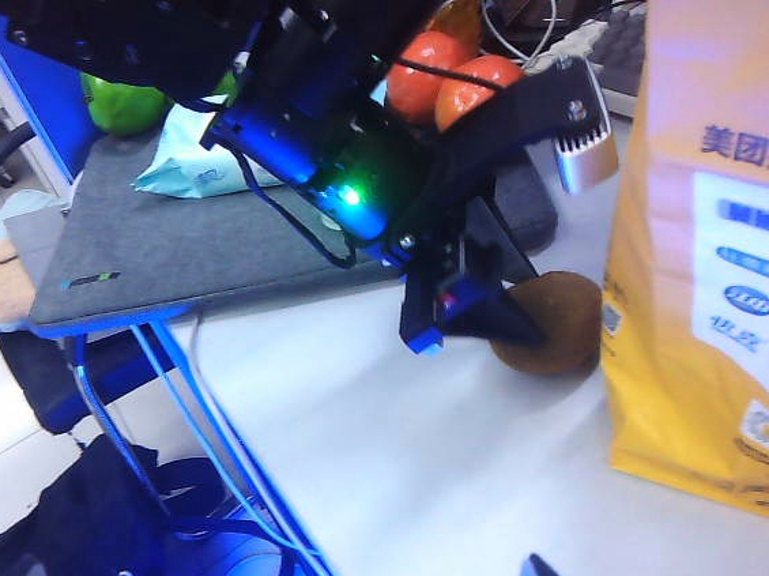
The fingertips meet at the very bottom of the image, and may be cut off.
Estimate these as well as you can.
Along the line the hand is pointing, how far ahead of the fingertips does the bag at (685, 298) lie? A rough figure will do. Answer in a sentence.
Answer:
The bag at (685, 298) is 5 inches ahead.
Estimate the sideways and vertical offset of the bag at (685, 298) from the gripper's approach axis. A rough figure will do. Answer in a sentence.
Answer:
Shift 5 inches right and 1 inch down.
